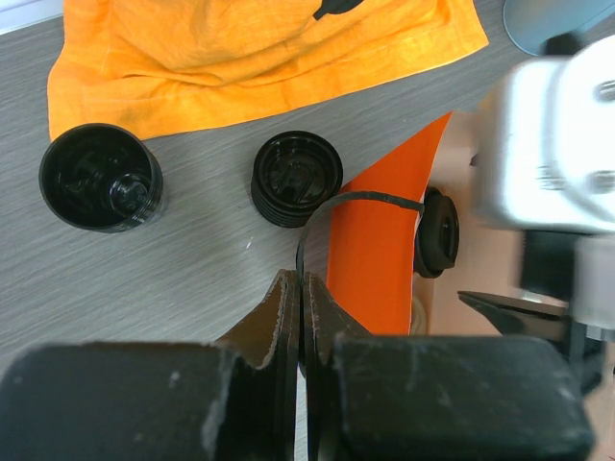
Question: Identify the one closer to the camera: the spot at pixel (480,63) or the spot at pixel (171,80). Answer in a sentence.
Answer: Depth-wise, of the spot at pixel (480,63) and the spot at pixel (171,80), the nearer is the spot at pixel (171,80).

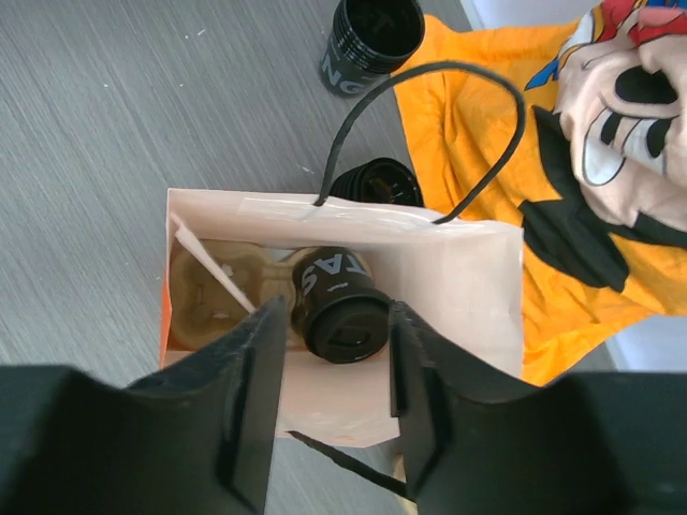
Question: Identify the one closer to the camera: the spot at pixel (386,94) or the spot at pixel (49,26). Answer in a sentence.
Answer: Depth-wise, of the spot at pixel (386,94) and the spot at pixel (49,26), the nearer is the spot at pixel (49,26).

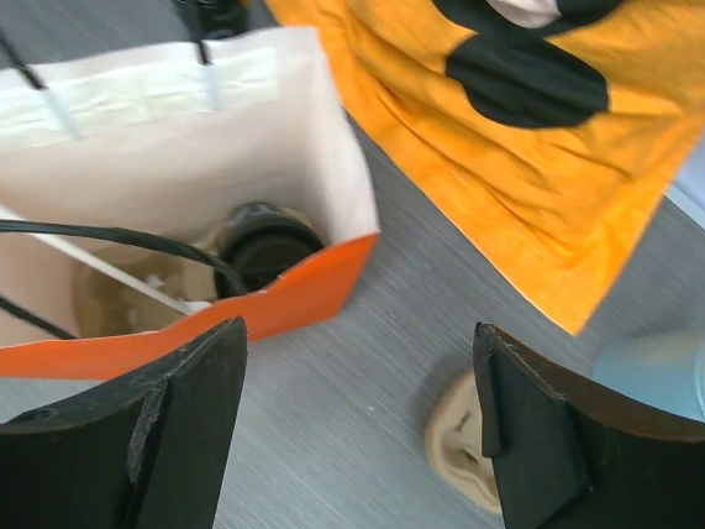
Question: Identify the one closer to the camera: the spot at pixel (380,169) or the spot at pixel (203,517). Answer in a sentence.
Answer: Depth-wise, of the spot at pixel (380,169) and the spot at pixel (203,517), the nearer is the spot at pixel (203,517).

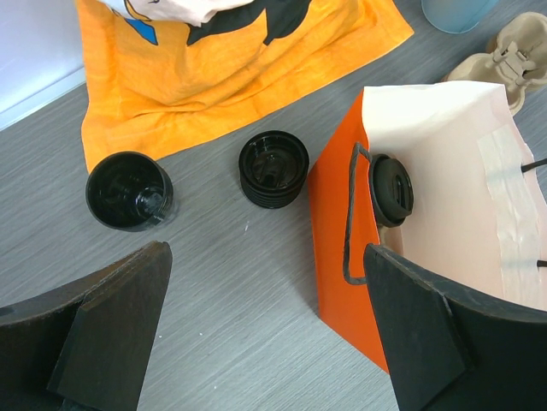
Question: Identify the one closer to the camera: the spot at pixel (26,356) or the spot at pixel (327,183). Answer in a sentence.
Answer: Depth-wise, of the spot at pixel (26,356) and the spot at pixel (327,183), the nearer is the spot at pixel (26,356).

